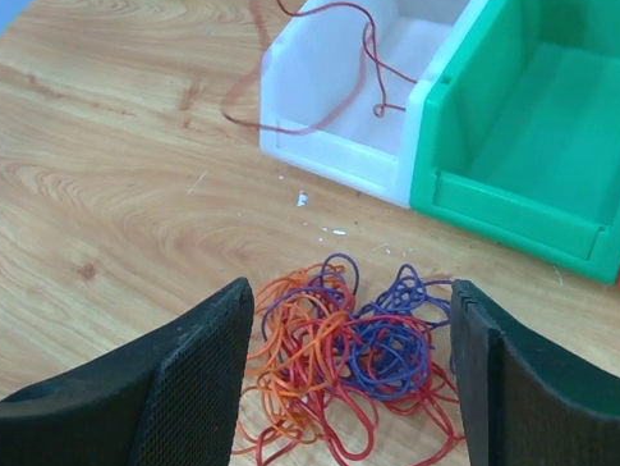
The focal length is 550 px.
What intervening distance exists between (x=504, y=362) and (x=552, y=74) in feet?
1.089

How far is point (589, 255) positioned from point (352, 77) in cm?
23.4

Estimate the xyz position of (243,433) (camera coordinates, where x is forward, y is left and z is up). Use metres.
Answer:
(0.325, 0.037, -0.115)

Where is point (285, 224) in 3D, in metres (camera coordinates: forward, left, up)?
(0.387, 0.016, 0.006)

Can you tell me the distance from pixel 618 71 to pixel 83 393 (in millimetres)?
379

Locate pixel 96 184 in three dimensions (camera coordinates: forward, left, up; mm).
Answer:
(478, 175, 40)

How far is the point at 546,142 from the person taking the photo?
340 mm

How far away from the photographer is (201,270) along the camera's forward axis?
1.297 ft

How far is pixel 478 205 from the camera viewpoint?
0.963 feet

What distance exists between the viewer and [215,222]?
411mm

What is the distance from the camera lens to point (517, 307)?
0.300 meters

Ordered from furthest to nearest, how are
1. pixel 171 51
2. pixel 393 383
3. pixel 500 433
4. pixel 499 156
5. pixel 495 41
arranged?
pixel 171 51 → pixel 499 156 → pixel 495 41 → pixel 393 383 → pixel 500 433

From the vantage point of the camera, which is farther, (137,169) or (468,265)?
(137,169)

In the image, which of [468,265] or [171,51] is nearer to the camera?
[468,265]

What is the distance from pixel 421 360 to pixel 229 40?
365mm

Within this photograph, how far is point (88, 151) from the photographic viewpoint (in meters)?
0.504

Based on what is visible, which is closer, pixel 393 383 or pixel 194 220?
pixel 393 383

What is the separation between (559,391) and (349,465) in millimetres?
246

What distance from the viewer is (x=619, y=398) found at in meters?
0.067

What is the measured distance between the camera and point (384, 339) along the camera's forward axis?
0.274 metres

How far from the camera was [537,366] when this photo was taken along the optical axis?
0.273 feet

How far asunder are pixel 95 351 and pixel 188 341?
1.060 feet

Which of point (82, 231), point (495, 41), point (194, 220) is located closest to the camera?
point (495, 41)
